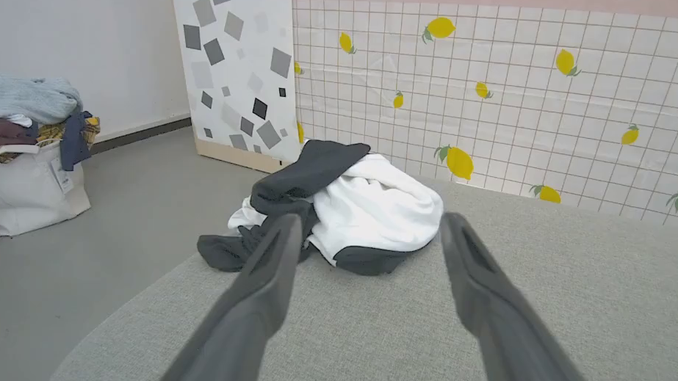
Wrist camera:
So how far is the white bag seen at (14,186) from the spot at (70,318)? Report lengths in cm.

48.2 cm

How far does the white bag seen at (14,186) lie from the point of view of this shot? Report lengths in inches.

39.0 in

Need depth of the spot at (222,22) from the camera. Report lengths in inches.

48.8 in

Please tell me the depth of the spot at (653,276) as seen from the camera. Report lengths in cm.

32.6 cm

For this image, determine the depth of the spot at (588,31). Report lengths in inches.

30.4 in

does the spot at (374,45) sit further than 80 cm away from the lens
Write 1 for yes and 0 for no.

1

